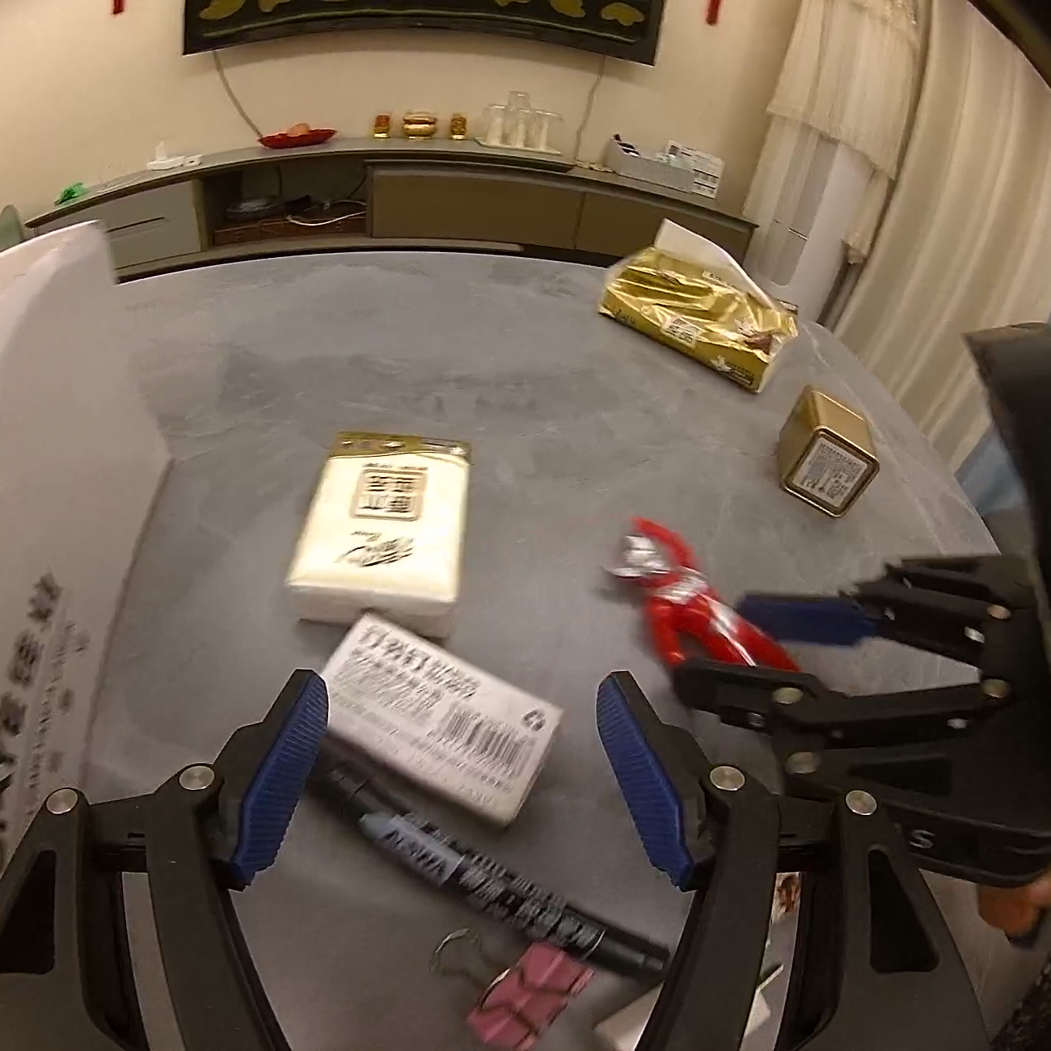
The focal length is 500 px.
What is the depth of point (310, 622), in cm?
16.4
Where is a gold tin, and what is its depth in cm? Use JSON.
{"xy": [826, 462], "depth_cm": 20.7}
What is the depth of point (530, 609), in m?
0.175
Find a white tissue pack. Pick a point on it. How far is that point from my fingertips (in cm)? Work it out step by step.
Where the fingertips would meet: at (460, 678), depth ~ 13.1 cm
White tissue pack: at (381, 526), depth ~ 15.9 cm
Forward = object depth - fingertip depth = 15.9 - 13.1 = 2.8 cm
Right of the fingertips ~ -2.5 cm
Down from the fingertips ~ -4.2 cm
Total distance = sqrt(forward**2 + right**2 + down**2) = sqrt(2.8**2 + (-2.5)**2 + (-4.2)**2) = 5.6 cm
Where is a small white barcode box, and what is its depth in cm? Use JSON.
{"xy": [446, 720], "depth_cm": 13.2}
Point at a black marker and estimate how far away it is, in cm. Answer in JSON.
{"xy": [503, 882], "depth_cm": 10.7}
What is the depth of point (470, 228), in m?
1.150
